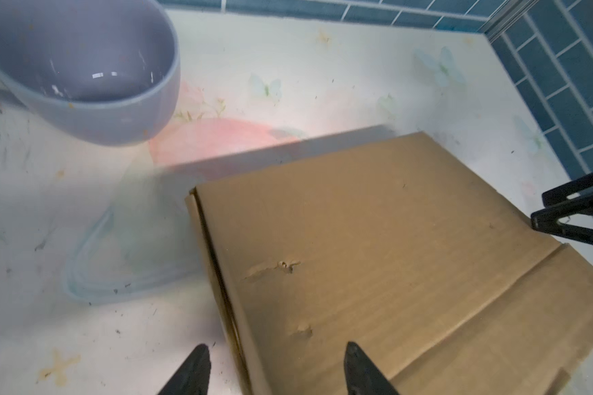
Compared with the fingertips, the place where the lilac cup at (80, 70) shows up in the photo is higher.
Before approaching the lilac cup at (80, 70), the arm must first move 7 in left and 4 in up.
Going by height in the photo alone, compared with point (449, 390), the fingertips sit higher.
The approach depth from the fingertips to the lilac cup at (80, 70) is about 7 in.
